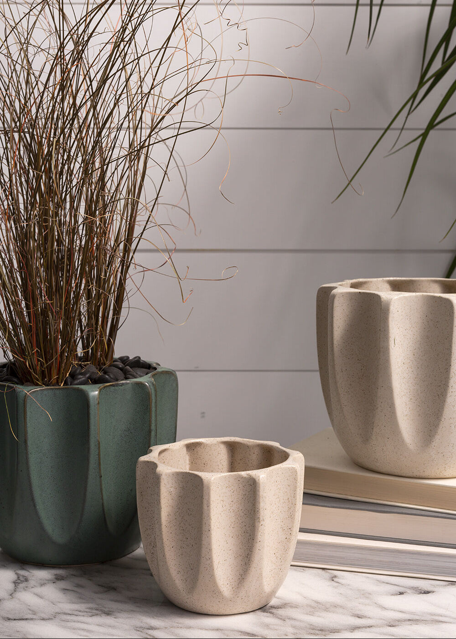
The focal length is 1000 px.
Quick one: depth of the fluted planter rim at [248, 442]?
~801mm
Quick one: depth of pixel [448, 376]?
~780mm
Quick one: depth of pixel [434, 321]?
~780mm
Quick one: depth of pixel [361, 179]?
~1201mm
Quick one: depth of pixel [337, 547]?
~820mm
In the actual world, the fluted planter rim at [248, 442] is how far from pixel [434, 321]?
~177mm
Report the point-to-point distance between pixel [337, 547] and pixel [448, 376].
~170mm
